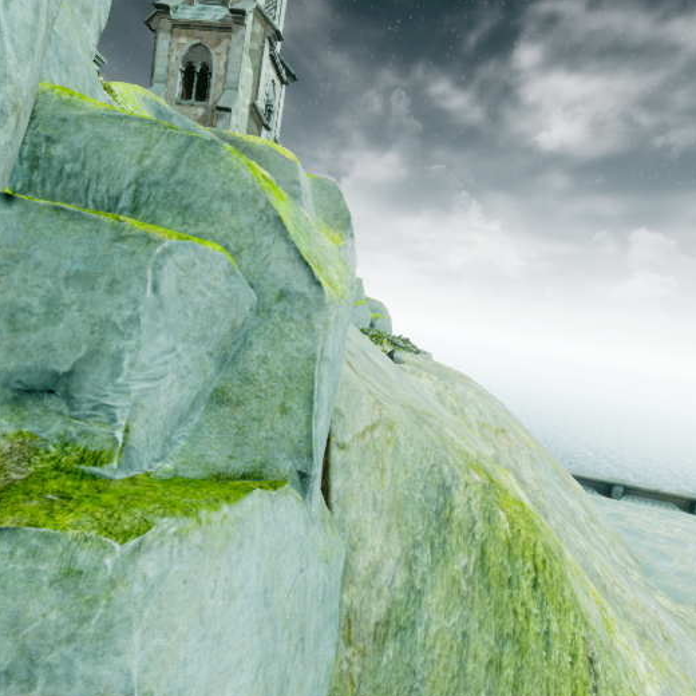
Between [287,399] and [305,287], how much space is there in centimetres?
79

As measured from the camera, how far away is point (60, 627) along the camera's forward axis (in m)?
1.15

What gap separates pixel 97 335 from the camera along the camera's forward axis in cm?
175

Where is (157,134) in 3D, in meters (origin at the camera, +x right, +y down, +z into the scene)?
(-1.27, -1.41, 2.78)

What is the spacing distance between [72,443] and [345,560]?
7.94 ft

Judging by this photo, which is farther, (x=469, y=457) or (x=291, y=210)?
(x=469, y=457)

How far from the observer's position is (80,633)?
116 cm

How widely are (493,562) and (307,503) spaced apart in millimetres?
1965

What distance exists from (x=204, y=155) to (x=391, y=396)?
2.77 metres

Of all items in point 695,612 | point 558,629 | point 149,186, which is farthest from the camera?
point 695,612

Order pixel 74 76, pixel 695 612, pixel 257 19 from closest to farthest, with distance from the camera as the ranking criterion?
pixel 74 76, pixel 695 612, pixel 257 19

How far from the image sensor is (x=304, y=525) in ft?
8.49

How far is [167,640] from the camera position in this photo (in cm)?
136

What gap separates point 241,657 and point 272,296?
78.9 inches

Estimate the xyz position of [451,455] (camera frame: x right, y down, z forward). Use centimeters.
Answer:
(98, 104, 416)

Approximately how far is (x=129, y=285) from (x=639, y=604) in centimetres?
993

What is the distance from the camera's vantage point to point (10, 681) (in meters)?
1.09

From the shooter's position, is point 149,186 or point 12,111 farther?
point 149,186

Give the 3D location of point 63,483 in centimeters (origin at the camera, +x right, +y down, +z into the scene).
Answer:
(-106, 51, 150)

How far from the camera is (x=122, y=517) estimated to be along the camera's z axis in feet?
4.43

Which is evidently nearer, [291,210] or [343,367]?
[291,210]

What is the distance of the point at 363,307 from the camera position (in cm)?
2300

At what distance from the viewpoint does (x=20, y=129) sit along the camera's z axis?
192 centimetres
